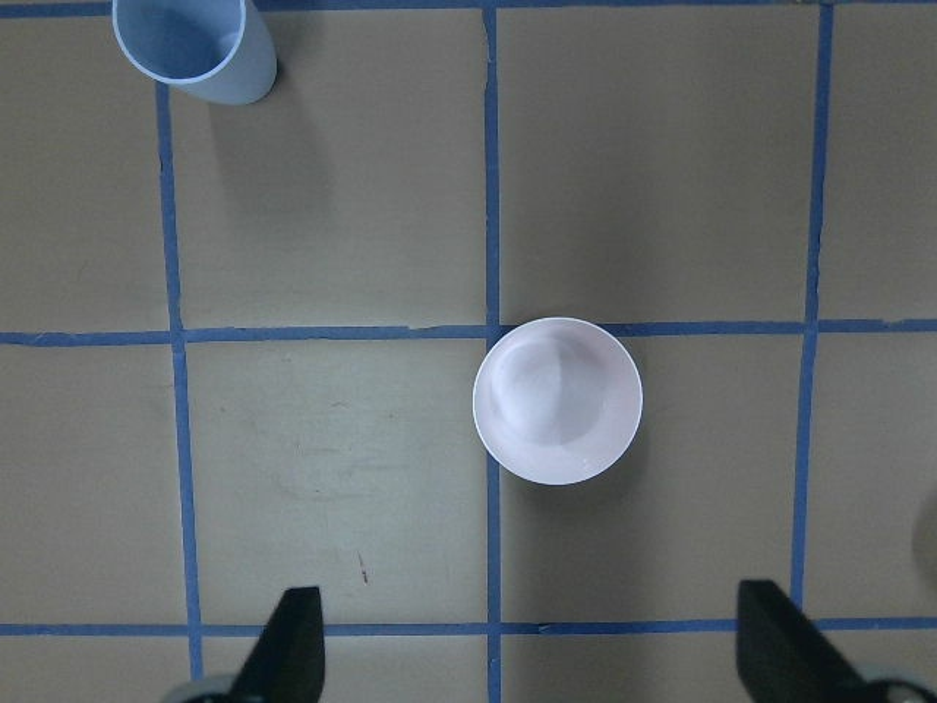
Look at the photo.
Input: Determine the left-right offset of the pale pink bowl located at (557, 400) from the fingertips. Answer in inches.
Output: right: 1.9 inches
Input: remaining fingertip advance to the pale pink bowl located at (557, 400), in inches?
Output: 14.1 inches
